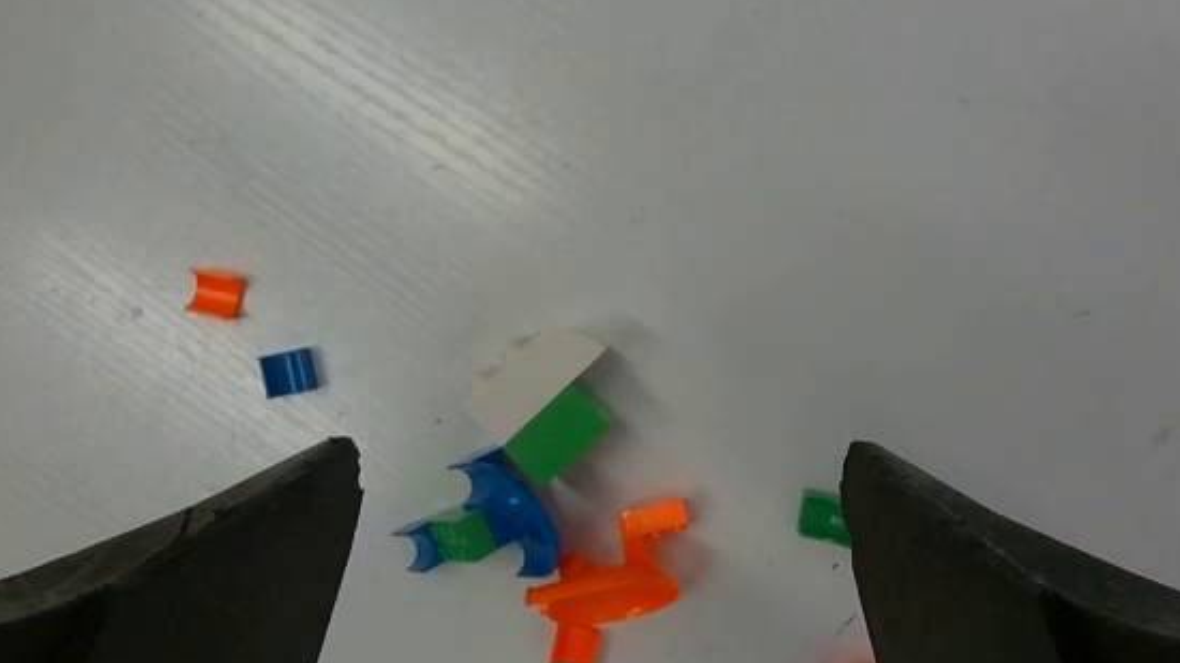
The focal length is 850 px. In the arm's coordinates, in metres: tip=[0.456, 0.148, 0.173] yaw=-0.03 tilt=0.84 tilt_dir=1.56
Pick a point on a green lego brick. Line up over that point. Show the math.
Green lego brick: pixel (569, 425)
Going straight down, the gripper lands at: (625, 392)
Offset right in the image ≈ -0.018 m
Offset up in the image ≈ -0.009 m
Image right, in the arm's axes = (cos(yaw), sin(yaw)) = (cos(-0.03), sin(-0.03)) = (1.000, -0.030)
Image up, in the arm's axes = (-sin(yaw), cos(yaw)) = (0.030, 1.000)
Move = offset right × image right + offset up × image up = -0.018 × (1.000, -0.030) + (-0.009) × (0.030, 1.000) = (-0.018, -0.008) m
New position = tip + move = (0.456, 0.148) + (-0.018, -0.008) = (0.438, 0.140) m
Distance to move = √((-0.018)² + (-0.008)²) = 0.01970 m
Lined up to begin with (within 0.02 m)? 0.01970 < 0.02, so yes
